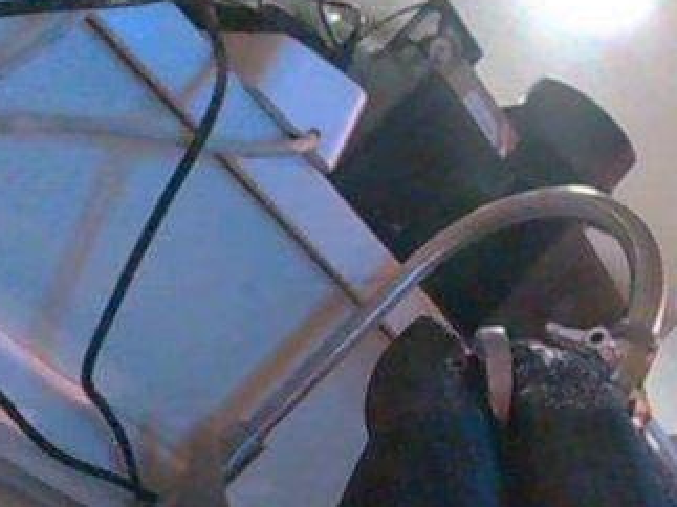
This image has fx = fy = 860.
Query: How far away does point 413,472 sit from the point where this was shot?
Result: The depth is 6.6 centimetres.
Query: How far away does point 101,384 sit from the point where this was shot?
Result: The depth is 53.6 centimetres.
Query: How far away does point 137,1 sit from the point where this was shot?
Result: The depth is 43.1 centimetres.
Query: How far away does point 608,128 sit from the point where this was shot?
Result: The depth is 81.2 centimetres.
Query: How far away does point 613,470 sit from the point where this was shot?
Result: The depth is 6.5 centimetres.
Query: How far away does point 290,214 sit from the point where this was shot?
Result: The depth is 53.6 centimetres.
